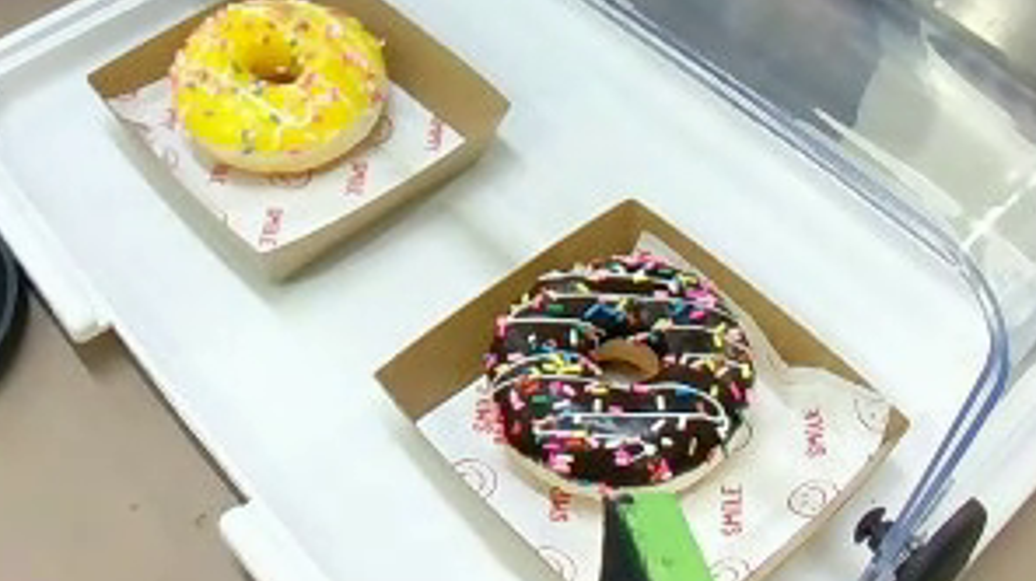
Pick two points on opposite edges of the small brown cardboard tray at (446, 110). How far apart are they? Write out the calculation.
Real span ≈ 12.9 cm
Edge pixels: (171, 187), (425, 32)
Span in the image = √((425 - 171)² + (187 - 32)²) = 298 px
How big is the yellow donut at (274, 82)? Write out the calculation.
Real span ≈ 8.6 cm
Edge pixels: (173, 87), (383, 87)
Span in the image = 383 - 173 = 210 px
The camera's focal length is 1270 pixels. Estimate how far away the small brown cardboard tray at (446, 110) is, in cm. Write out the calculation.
Distance = focal length × real span / span in the image = 1270 × 12.9 / 298 = 55.0 cm
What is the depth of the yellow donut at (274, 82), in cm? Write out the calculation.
Distance = focal length × real span / span in the image = 1270 × 8.6 / 210 = 52.0 cm
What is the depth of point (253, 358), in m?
0.463
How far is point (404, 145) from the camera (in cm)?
52.6
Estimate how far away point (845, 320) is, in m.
0.448
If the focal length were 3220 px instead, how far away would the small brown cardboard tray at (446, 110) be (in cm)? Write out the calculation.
Distance = focal length × real span / span in the image = 3220 × 12.9 / 298 = 139.4 cm
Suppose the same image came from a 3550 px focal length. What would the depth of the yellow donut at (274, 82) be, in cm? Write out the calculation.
Distance = focal length × real span / span in the image = 3550 × 8.6 / 210 = 145.4 cm
